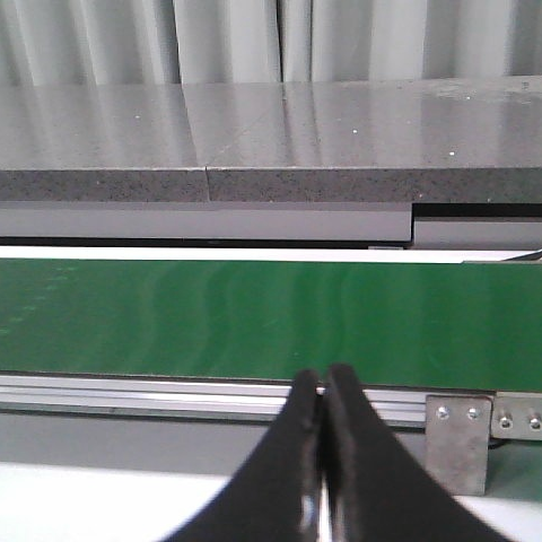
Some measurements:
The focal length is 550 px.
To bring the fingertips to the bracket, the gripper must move 69 millimeters to the right, 109 millimeters down and 143 millimeters forward.
